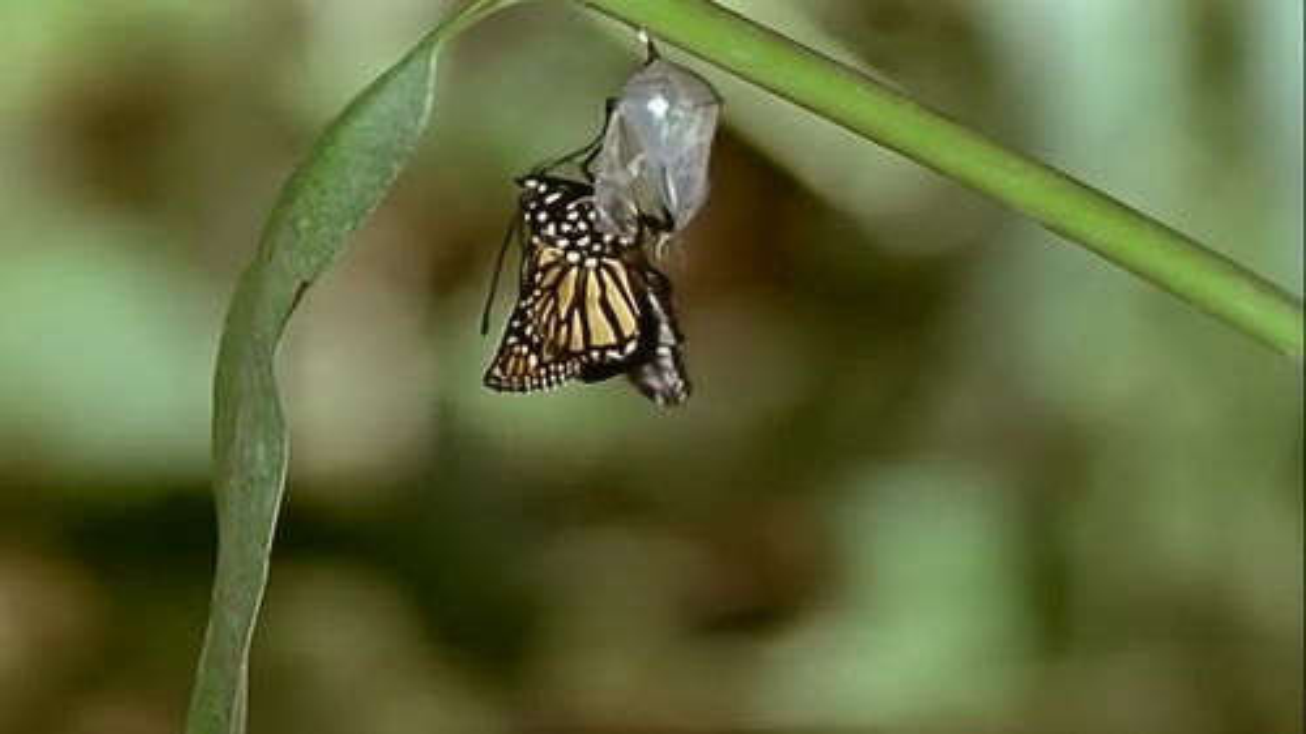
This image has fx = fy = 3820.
The straight-line distance between the butterfly seen at (586, 301) and the empty pupa shell seen at (656, 150) is 0.046m.
The point at (265, 471) lies at a distance from the point at (544, 194) of about 0.140m.
In camera coordinates, the empty pupa shell seen at (656, 150) has a depth of 0.512m.
A straight line from the point at (534, 322) to the point at (1116, 105) would be 0.275m long.
The estimated depth of the butterfly seen at (586, 301) from the camera is 0.553m.
